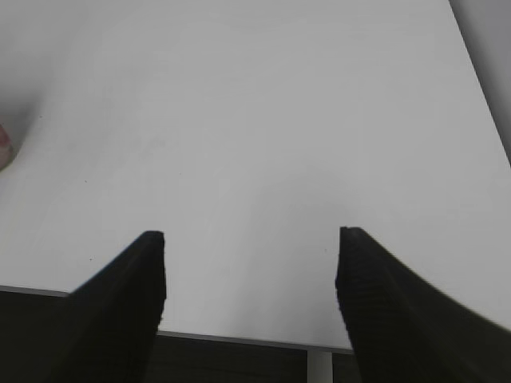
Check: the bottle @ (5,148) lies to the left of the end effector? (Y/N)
Y
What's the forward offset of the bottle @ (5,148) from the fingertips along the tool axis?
about 309 mm
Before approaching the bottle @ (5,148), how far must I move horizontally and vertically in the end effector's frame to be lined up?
left by 262 mm, down by 75 mm
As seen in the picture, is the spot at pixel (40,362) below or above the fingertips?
below
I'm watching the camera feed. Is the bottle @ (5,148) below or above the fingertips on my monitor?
above
